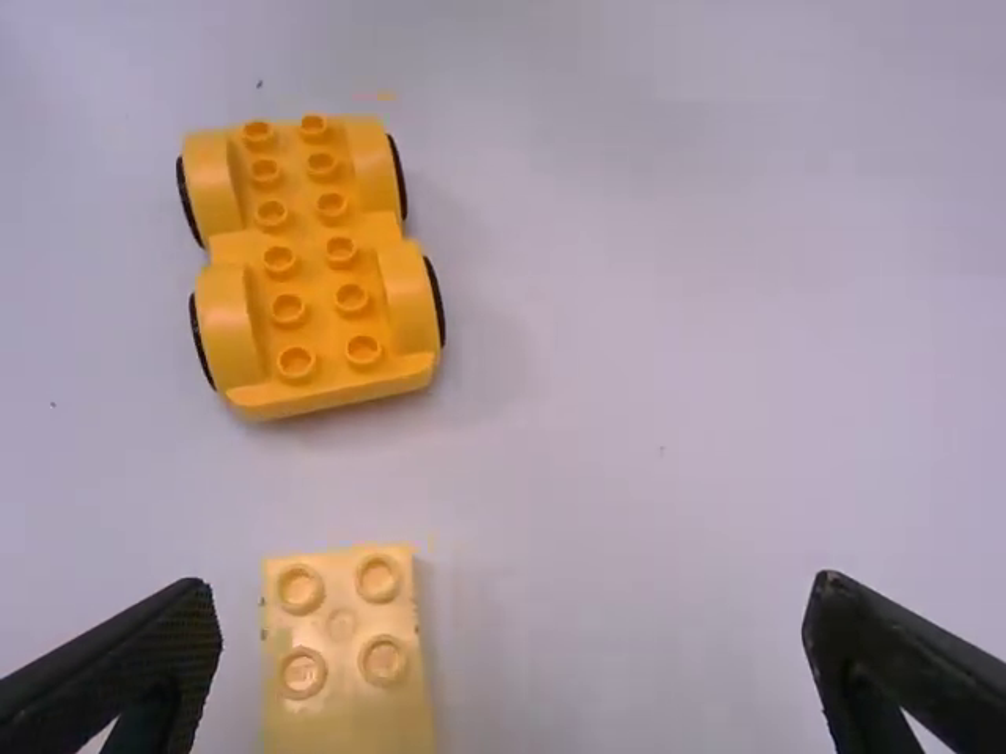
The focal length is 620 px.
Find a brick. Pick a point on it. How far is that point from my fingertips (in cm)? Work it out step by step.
Where the fingertips would meet: pixel (509, 610), depth: about 9.5 cm
Brick: pixel (343, 658), depth: about 12.4 cm
Forward = object depth - fingertip depth = 12.4 - 9.5 = 2.9 cm
Right of the fingertips: about -3.3 cm
Down from the fingertips: about 2.1 cm
Distance = sqrt(forward^2 + right^2 + down^2) = sqrt(2.9^2 + (-3.3)^2 + 2.1^2) = 4.9 cm
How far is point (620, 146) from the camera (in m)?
0.232
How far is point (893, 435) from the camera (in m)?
0.190
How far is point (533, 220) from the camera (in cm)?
21.0
